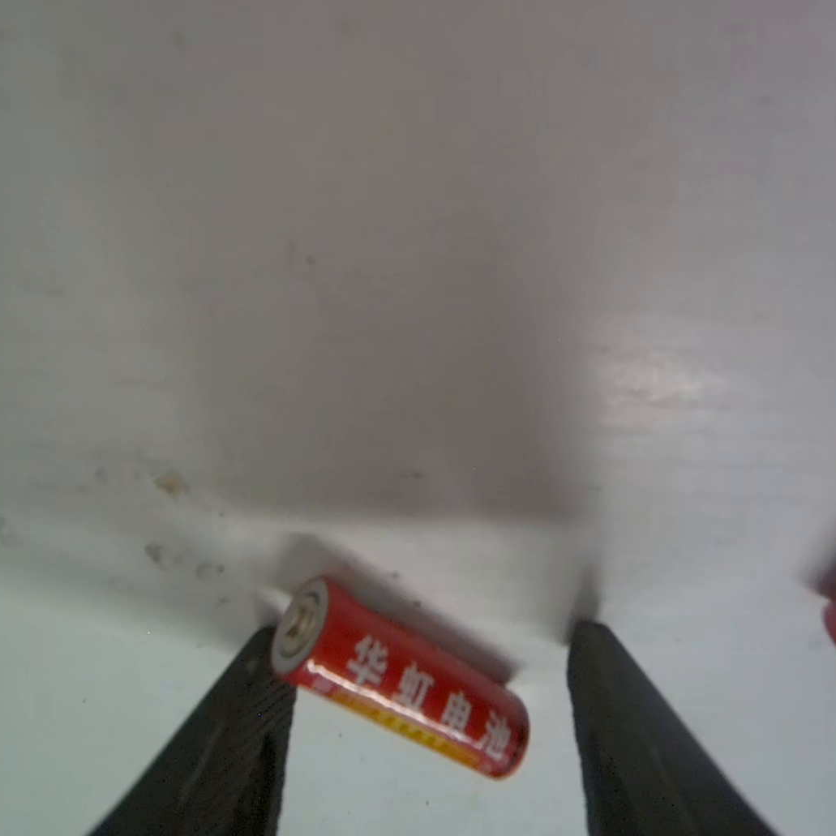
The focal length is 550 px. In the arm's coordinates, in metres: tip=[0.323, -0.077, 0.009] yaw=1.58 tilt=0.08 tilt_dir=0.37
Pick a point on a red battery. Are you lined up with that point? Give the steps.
Red battery: at (407, 681)
Spot straight below the gripper: (439, 650)
Error right in the image ≈ -0.005 m
Error up in the image ≈ 0.007 m, ignoring height (the point only appears below the landing spot because of the viewpoint)
Image right, in the arm's axes = (cos(yaw), sin(yaw)) = (cos(1.58), sin(1.58)) = (-0.009, 1.000)
Image up, in the arm's axes = (-sin(yaw), cos(yaw)) = (-1.000, -0.009)
Move = error right × image right + error up × image up = -0.005 × (-0.009, 1.000) + 0.007 × (-1.000, -0.009) = (-0.007, -0.005) m
New position = tip + move = (0.323, -0.077) + (-0.007, -0.005) = (0.316, -0.082) m
Length of the move = √((-0.007)² + (-0.005)²) = 0.009 m
Lined up (within 0.02 m)? 0.009 < 0.02, so yes
